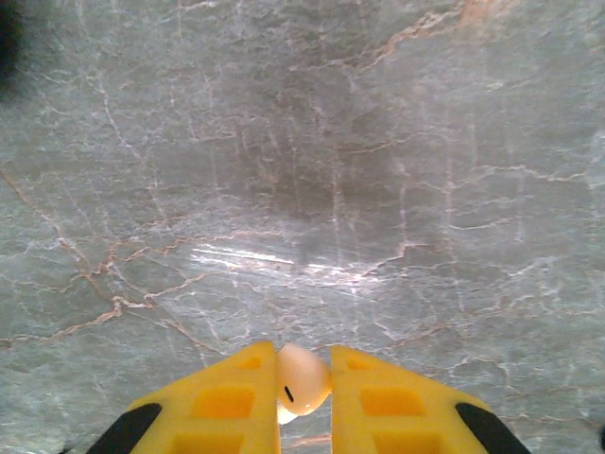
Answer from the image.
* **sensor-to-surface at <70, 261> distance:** 13.0 cm
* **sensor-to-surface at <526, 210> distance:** 11.7 cm
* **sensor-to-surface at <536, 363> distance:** 14.5 cm
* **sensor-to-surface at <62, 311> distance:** 14.0 cm
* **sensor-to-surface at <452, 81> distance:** 10.1 cm
